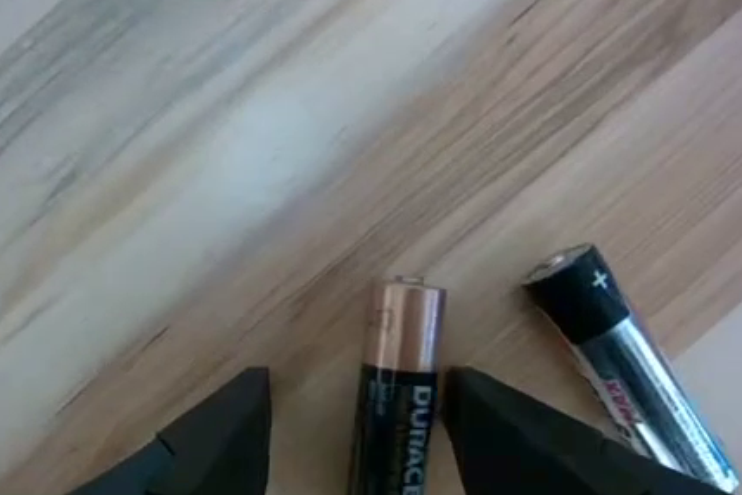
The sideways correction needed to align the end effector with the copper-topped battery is 6 millimetres to the right.
